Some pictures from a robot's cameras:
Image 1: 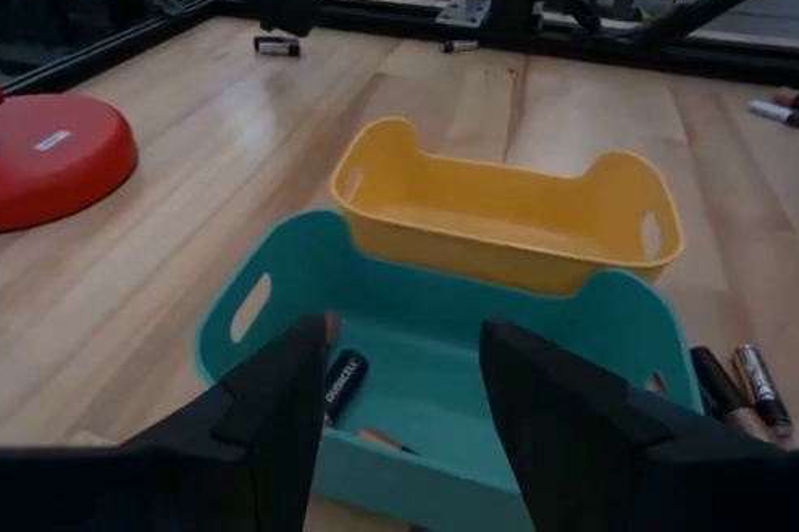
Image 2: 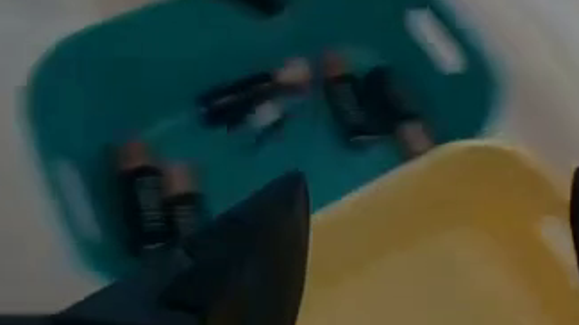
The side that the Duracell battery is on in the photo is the left.
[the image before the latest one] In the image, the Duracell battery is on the right.
